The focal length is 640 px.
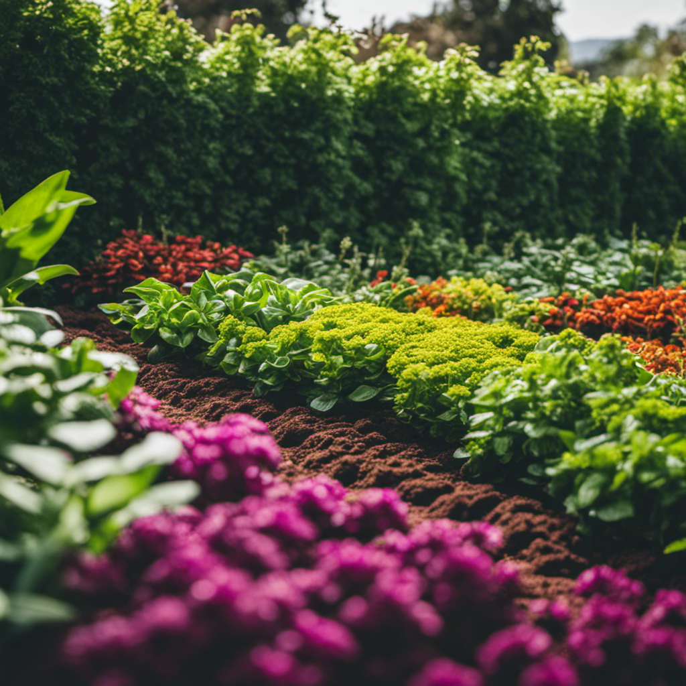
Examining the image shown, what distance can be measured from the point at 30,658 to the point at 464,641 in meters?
0.93

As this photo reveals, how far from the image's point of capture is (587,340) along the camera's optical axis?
3.03 m

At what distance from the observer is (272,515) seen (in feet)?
5.18

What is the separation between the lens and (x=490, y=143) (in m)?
7.86

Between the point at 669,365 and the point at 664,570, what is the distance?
218cm

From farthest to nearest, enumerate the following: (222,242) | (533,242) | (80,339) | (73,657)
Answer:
(533,242) → (222,242) → (80,339) → (73,657)

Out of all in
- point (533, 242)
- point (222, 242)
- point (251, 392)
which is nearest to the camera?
point (251, 392)

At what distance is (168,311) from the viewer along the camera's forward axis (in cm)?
376

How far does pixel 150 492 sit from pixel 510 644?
854 millimetres

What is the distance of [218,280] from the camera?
13.4 feet

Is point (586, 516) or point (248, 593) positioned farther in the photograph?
point (586, 516)

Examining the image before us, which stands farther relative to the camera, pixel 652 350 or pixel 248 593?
pixel 652 350

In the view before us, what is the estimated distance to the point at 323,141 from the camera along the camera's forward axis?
6.40 m

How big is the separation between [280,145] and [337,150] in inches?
23.2

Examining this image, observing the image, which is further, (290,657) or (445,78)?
(445,78)

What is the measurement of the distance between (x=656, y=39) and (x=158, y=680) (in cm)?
5481

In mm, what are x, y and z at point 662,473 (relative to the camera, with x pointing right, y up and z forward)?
(997, -408, 2004)

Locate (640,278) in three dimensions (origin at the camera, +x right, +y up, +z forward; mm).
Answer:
(3040, 660, 6562)

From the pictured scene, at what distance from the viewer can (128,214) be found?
581cm

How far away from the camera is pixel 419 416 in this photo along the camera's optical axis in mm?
2984

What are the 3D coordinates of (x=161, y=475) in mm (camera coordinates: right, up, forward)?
(-606, -442, 2148)

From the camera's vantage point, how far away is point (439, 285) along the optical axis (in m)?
5.14

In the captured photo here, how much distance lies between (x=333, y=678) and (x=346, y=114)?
6071mm
